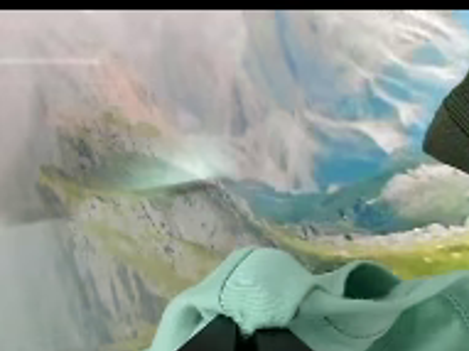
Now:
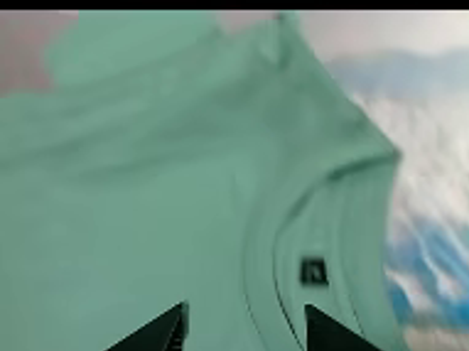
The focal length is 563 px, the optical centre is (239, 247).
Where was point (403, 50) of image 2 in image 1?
out of view
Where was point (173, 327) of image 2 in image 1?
on the gripper
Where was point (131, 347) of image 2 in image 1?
on the gripper
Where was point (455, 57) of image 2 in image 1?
out of view
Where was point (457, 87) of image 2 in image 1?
out of view
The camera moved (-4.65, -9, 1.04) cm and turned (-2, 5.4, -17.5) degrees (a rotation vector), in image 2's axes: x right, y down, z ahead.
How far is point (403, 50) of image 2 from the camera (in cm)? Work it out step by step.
Match in image 1: out of view, so can't triangulate
Depth by eye ≈ 33.5 cm
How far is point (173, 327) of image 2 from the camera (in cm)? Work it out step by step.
Match in image 1: it moves with the camera, so can't triangulate
Depth by eye ≈ 14.6 cm
